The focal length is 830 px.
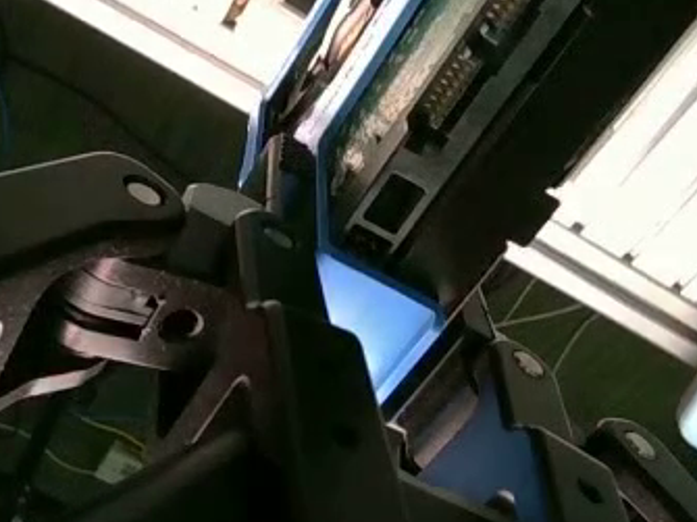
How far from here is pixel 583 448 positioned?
12.7 centimetres

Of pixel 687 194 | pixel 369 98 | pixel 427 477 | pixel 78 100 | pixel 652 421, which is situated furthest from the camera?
pixel 652 421

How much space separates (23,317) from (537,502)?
64mm

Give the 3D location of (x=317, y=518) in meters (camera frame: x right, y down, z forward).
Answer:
(-0.003, 0.023, 0.073)

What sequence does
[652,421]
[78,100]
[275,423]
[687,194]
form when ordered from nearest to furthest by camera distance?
[275,423]
[687,194]
[78,100]
[652,421]

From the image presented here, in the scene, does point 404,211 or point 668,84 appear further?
point 668,84

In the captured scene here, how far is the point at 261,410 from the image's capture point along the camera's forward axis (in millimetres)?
88

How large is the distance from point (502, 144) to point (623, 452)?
0.163 feet

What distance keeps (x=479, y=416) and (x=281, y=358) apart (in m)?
0.044

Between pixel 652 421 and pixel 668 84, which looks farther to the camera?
pixel 652 421

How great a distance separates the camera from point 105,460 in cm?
161.8

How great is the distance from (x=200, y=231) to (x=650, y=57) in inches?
2.77

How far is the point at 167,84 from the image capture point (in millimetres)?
1306

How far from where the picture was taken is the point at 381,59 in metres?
0.153

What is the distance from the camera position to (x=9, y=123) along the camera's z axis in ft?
4.354

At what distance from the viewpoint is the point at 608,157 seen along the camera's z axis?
48.6 cm

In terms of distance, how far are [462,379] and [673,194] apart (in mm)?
406

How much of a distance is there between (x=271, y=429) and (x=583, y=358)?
156.8 centimetres

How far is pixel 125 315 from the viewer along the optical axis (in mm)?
107

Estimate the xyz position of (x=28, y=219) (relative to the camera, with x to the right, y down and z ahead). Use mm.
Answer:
(-37, -5, 93)

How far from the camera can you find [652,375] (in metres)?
1.600

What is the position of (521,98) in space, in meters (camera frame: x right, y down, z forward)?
(0.026, -0.025, 0.128)
